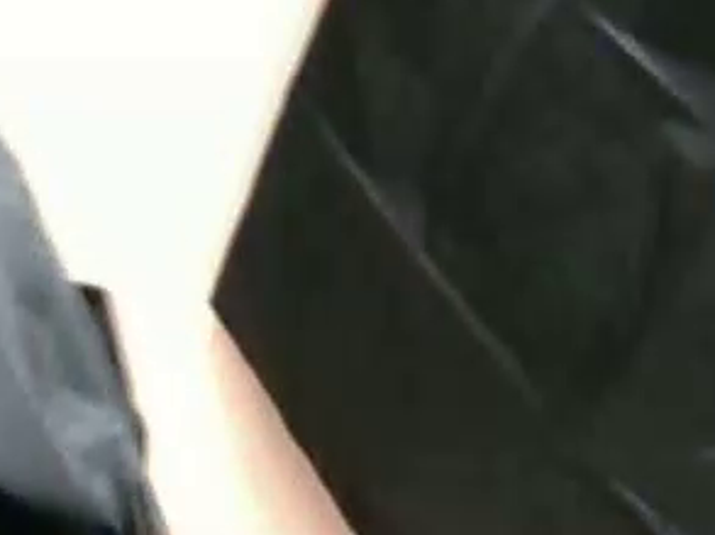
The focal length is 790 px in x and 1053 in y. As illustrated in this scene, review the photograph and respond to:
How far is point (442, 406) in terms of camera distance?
42.8cm

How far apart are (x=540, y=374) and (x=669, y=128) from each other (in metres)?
0.11

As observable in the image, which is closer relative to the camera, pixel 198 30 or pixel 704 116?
pixel 704 116

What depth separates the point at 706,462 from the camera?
37.2cm

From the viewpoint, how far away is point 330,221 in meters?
0.46

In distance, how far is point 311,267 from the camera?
18.38 inches

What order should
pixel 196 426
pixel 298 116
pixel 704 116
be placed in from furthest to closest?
pixel 196 426 > pixel 298 116 > pixel 704 116

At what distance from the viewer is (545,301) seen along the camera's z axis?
398 millimetres

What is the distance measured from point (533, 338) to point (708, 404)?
0.276ft

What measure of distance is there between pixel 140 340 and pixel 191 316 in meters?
0.05

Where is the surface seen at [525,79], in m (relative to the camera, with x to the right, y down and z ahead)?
(0.082, -0.068, 0.397)

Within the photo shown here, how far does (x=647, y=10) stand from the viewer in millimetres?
370

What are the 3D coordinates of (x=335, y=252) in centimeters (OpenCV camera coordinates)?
(-1.4, -0.6, 45.7)

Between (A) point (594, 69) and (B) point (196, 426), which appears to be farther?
(B) point (196, 426)

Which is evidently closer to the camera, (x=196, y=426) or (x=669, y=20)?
(x=669, y=20)

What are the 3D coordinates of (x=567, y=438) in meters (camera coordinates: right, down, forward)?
(0.104, 0.065, 0.398)

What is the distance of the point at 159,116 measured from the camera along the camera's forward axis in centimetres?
54.9

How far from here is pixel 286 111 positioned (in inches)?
18.39

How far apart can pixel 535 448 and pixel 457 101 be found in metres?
0.14

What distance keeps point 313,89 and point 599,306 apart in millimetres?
182

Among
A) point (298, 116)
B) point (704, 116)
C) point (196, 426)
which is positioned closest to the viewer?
point (704, 116)

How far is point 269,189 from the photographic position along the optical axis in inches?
18.86

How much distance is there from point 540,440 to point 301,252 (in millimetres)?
160
